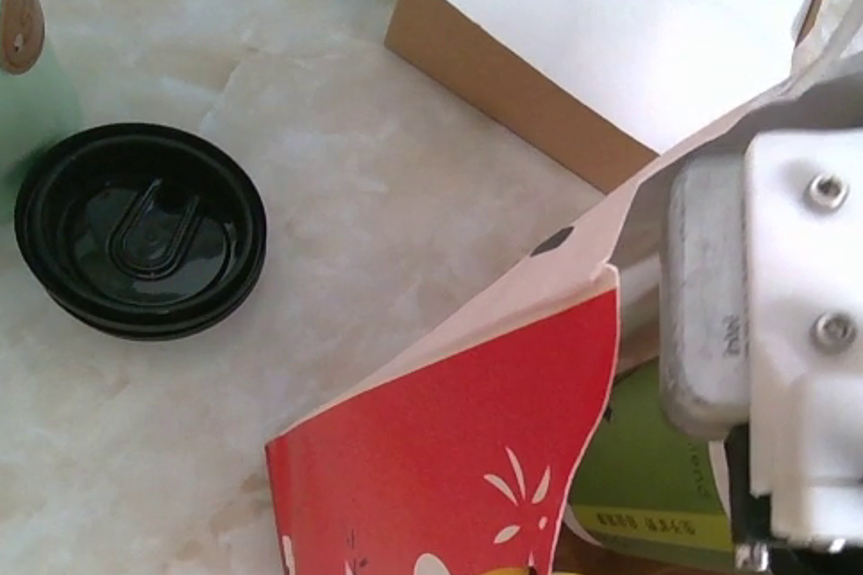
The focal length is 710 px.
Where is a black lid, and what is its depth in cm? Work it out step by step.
Position in the image: (142, 224)
Opposite edges: (141, 124), (141, 338)
Size in pixels = 338 - 124 = 214 px
Real size ≈ 9.0 cm
Depth = focal length × real size / size in pixels = 710 × 9.0 / 214 = 29.9 cm
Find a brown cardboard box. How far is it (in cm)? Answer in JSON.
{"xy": [431, 34], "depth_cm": 35.4}
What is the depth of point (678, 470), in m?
0.188
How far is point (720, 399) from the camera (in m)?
0.092
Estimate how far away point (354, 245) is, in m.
0.349
